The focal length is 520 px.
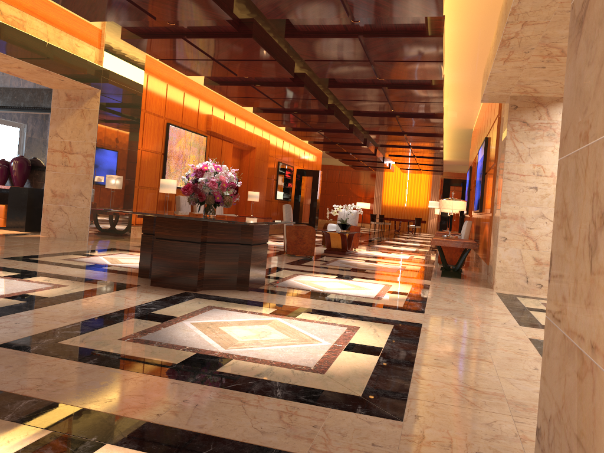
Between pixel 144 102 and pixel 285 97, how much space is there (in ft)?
9.72

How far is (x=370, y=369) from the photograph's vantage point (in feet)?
10.2

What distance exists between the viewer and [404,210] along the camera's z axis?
3186cm

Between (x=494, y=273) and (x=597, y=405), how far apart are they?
644cm

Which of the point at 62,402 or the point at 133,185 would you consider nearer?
the point at 62,402

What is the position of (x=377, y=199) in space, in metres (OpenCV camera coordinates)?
(4.66, -0.36, 32.16)

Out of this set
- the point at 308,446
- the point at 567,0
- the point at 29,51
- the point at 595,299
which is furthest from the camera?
the point at 29,51

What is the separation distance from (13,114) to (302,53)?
22.9 ft

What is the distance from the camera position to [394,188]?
3198 centimetres

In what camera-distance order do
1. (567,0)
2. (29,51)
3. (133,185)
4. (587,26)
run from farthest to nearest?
(133,185) → (29,51) → (567,0) → (587,26)

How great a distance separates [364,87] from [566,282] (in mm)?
8617

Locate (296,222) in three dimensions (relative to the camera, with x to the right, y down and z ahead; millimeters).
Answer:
(-208, 683, 21644)

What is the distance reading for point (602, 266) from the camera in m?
1.35

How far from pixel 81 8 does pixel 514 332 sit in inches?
252

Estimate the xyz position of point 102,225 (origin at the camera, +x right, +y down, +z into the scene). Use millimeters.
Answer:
(-3742, 364, 9795)

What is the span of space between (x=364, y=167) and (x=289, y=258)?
744 inches

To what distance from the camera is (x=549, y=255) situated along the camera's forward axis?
716 cm

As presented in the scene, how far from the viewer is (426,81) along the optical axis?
939 centimetres

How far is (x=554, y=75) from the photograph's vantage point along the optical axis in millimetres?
6198

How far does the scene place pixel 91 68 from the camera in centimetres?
914

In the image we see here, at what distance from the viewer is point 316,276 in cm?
713

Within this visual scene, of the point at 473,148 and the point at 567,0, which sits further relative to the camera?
the point at 473,148

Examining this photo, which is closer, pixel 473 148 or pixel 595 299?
pixel 595 299
